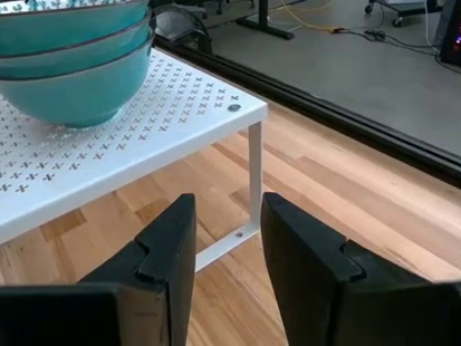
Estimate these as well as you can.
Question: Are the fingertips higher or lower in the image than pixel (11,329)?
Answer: higher

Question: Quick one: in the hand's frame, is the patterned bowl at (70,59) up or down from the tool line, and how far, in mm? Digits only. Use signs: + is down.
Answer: -30

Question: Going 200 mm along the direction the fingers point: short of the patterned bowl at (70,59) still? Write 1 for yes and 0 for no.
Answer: 0

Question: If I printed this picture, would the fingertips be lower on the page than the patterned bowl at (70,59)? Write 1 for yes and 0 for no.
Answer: 1

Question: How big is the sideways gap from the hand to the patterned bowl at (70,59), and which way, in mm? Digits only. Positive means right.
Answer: -84

